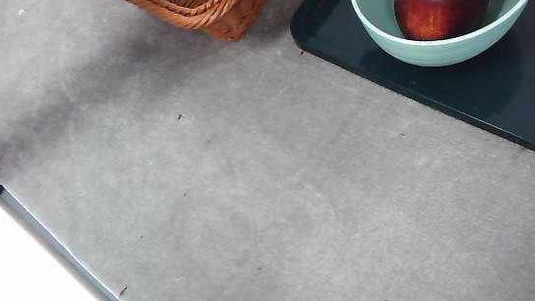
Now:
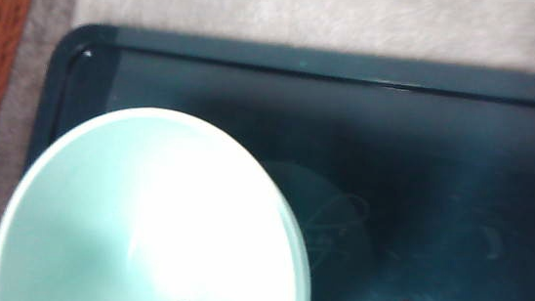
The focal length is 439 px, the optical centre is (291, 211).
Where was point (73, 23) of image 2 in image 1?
out of view
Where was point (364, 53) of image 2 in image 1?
out of view
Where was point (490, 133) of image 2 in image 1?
out of view
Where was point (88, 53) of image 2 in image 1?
out of view
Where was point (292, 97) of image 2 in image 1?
out of view
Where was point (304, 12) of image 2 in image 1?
out of view
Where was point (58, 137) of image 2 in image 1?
out of view
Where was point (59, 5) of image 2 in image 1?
out of view
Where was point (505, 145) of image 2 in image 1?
out of view
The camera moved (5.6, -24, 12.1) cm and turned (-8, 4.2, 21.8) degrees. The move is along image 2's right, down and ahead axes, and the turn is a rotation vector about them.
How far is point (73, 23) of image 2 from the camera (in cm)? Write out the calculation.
Match in image 1: out of view, so can't triangulate
Estimated depth ≈ 23.5 cm
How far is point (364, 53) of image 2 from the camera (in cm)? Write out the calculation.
Match in image 1: out of view, so can't triangulate
Estimated depth ≈ 18.3 cm
